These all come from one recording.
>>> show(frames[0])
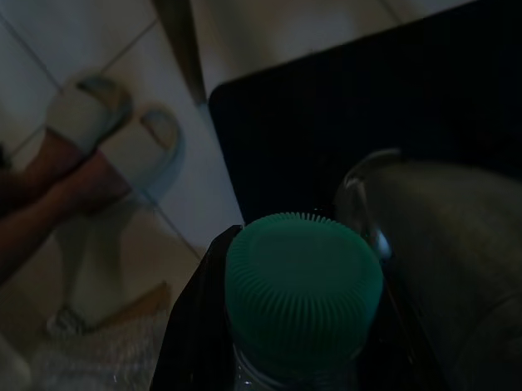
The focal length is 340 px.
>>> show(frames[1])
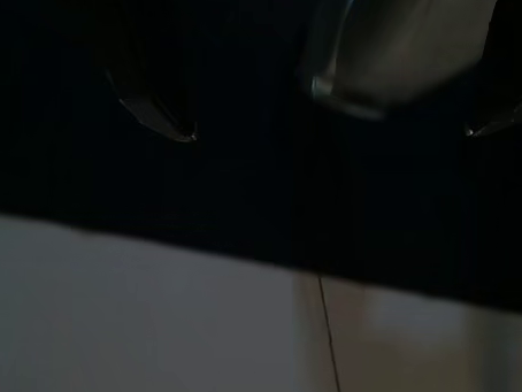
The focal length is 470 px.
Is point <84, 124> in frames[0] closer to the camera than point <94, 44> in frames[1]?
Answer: No.
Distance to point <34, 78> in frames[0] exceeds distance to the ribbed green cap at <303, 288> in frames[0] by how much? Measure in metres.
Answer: 0.622
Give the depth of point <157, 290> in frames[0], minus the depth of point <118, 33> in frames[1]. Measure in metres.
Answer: 0.583
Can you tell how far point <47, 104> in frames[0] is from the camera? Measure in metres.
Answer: 0.662
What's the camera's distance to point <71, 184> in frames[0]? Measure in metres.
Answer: 0.578
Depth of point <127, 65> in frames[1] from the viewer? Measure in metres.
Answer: 0.077
